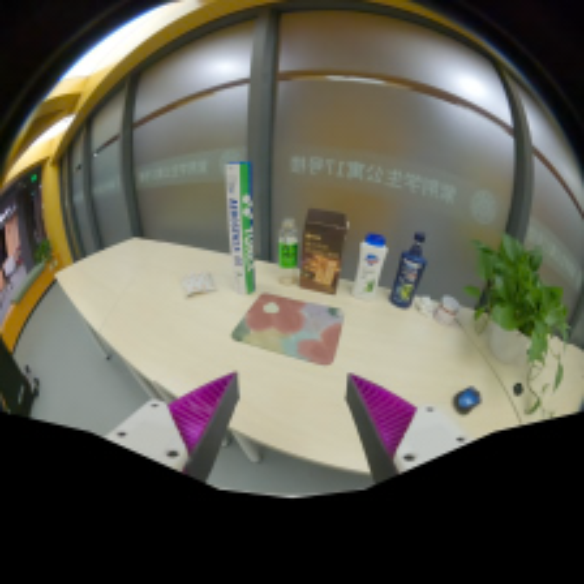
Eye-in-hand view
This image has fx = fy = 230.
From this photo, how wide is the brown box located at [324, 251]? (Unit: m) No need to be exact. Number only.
0.10

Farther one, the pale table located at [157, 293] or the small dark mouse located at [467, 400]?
pale table

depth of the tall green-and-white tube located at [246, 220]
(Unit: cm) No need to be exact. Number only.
57

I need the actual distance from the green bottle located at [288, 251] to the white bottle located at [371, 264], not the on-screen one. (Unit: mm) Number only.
249

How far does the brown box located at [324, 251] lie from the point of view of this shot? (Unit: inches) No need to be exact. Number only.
25

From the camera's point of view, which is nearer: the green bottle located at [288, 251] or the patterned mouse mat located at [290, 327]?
patterned mouse mat

